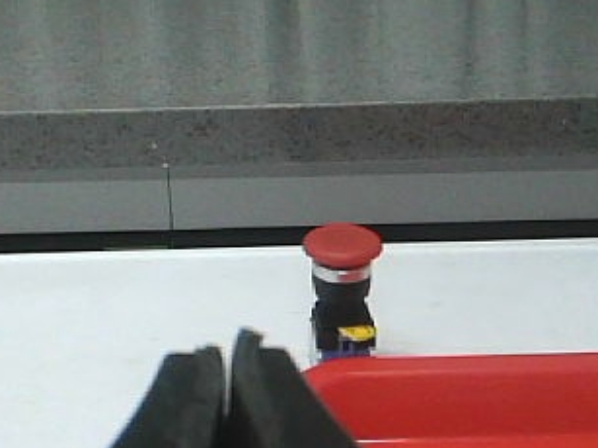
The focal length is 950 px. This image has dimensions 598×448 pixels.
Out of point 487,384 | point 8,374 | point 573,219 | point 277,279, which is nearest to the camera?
point 487,384

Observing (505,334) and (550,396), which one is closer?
(550,396)

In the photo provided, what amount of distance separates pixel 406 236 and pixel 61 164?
0.239m

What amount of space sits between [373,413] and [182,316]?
15.5 cm

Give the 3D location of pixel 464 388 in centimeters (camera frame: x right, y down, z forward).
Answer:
(7.6, 7.5, 45.1)

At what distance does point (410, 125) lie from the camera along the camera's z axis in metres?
0.620

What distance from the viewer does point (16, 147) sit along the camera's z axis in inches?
23.97

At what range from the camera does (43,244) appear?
649 mm

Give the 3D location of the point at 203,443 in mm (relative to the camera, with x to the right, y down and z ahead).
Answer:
(-10, 22, 97)

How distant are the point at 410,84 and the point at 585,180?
13.1 centimetres

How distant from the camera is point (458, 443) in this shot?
451 millimetres

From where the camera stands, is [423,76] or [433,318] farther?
[423,76]

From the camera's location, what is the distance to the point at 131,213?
25.34 inches

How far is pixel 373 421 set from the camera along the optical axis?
44.8 centimetres

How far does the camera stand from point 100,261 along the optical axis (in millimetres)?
624

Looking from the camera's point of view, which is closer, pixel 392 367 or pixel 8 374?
pixel 392 367

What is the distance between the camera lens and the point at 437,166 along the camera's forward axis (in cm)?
63.8

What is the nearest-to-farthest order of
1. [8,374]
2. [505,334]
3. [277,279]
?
[8,374], [505,334], [277,279]

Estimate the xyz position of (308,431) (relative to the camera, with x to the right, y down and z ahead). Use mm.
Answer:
(1, 21, 97)

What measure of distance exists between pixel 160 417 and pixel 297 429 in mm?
15

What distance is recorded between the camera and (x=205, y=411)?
0.343 feet

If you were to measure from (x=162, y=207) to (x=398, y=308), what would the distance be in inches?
6.97

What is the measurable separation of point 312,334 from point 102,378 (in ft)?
0.372
